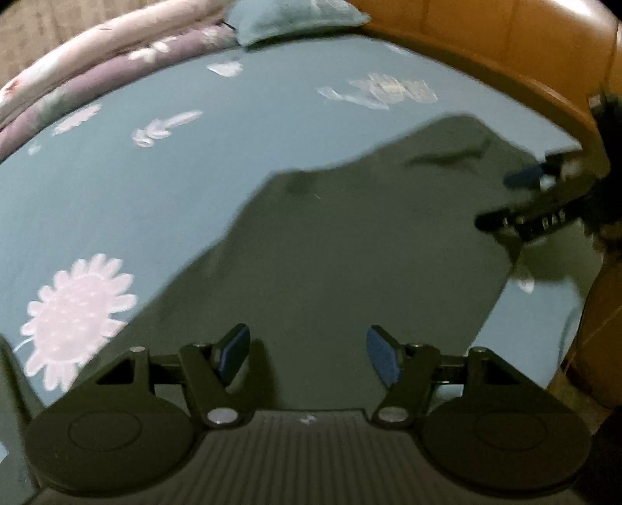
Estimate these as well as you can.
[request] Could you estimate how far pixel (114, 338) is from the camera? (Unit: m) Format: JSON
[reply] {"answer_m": 0.164}
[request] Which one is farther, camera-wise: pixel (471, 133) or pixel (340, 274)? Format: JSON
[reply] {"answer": "pixel (471, 133)"}
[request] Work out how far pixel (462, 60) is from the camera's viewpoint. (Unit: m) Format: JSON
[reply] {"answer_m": 0.531}
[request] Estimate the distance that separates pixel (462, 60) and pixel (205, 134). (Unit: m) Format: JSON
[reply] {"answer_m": 0.665}
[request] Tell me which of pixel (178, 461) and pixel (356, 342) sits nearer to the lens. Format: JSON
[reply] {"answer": "pixel (178, 461)"}
